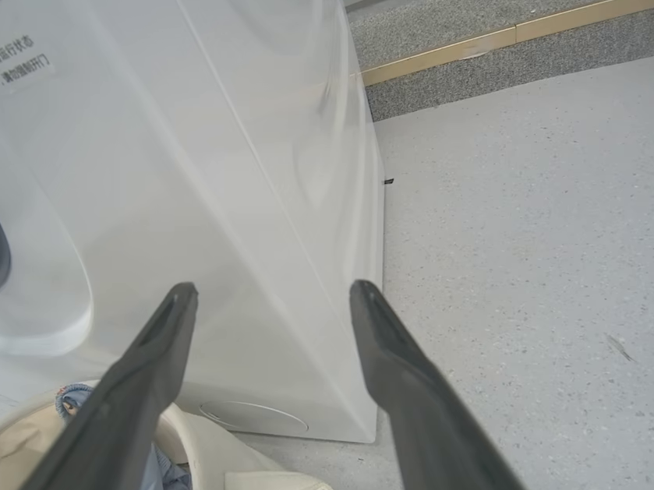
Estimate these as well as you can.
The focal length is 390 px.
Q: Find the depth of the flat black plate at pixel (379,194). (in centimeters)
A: not found
Q: Quick one: depth of the surface at (222,151), in centimeters?
A: 16.4 centimeters
Q: distance the surface at (594,174) and the raised kerb at pixel (556,29)
(in centimeters)
A: 29.1 centimeters
